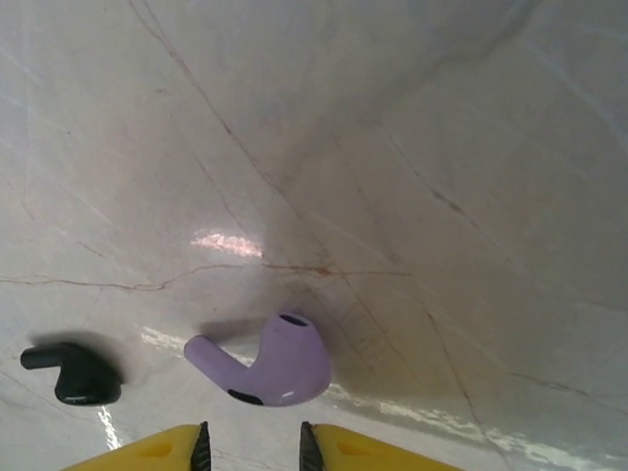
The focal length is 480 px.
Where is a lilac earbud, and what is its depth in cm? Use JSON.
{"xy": [289, 373], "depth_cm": 8.4}
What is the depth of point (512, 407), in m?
0.081
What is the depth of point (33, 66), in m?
0.085
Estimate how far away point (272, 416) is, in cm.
10.9
